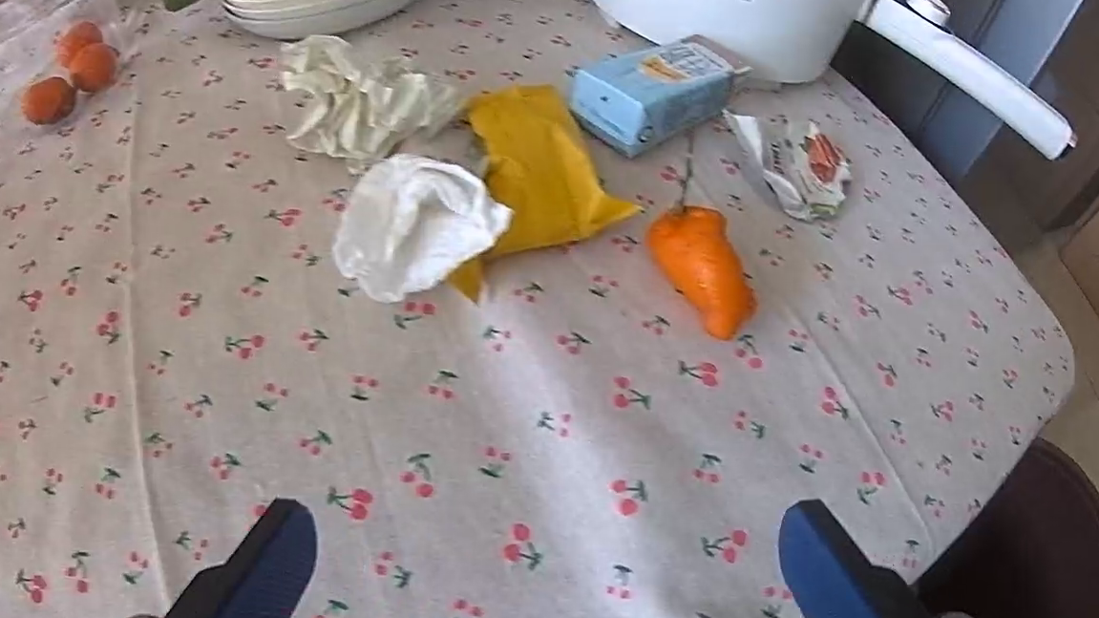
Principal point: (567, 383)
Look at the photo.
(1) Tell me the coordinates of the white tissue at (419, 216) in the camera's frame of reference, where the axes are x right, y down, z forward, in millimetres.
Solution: [-54, -55, 242]
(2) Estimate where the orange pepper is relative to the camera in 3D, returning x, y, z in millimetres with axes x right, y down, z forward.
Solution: [63, -44, 248]
